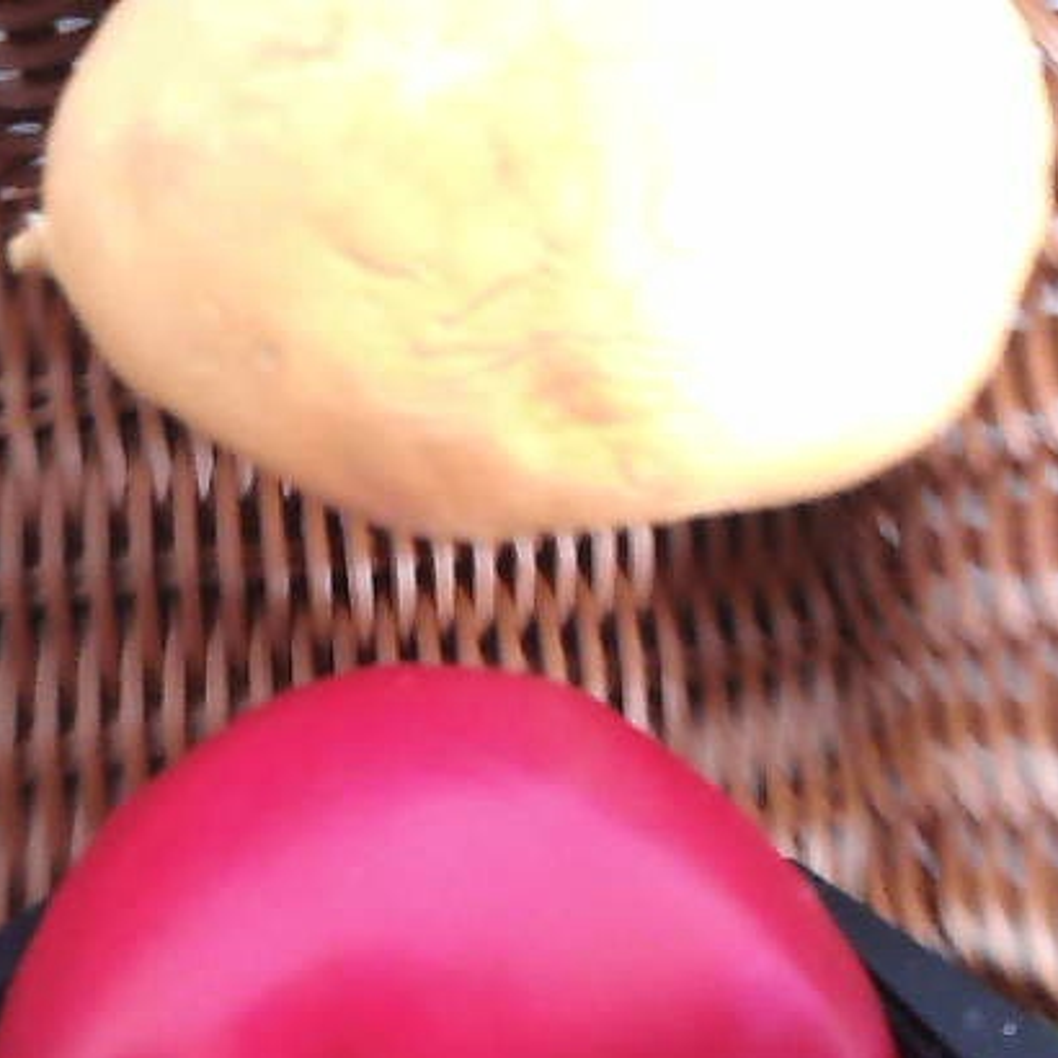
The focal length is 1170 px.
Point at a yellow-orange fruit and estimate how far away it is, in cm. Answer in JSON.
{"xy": [543, 246], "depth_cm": 9.3}
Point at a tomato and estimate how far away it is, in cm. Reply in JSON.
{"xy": [450, 968], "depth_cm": 7.0}
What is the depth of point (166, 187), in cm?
9.7
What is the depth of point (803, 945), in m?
0.08
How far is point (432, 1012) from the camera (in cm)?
6.9
